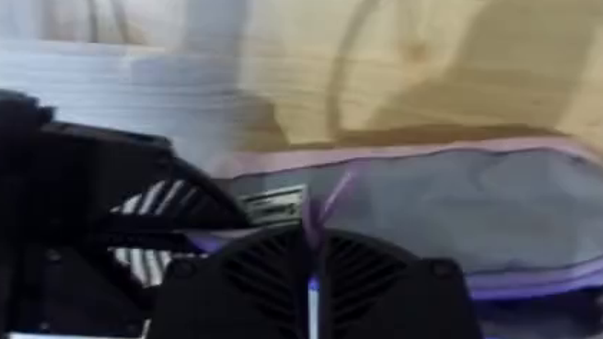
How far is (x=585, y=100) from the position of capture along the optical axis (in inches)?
10.46

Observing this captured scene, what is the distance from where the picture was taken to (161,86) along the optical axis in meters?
0.329

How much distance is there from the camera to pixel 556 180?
0.228 metres

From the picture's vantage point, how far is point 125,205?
22.9cm

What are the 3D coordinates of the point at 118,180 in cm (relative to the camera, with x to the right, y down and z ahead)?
(-7.3, 0.5, 21.0)

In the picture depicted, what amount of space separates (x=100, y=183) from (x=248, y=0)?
0.146 m

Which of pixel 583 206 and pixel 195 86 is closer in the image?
pixel 583 206

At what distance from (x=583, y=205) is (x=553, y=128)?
0.061m

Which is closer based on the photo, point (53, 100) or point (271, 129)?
point (271, 129)

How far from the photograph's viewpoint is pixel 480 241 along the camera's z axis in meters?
0.226

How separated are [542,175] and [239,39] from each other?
180 millimetres

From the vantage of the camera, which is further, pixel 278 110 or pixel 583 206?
pixel 278 110

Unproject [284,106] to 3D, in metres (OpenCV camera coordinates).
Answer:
(-0.010, -0.037, 0.310)

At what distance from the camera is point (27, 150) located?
0.192 m

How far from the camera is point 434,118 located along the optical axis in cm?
28.8

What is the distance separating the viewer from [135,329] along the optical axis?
224 mm

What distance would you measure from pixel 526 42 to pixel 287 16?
12.7cm
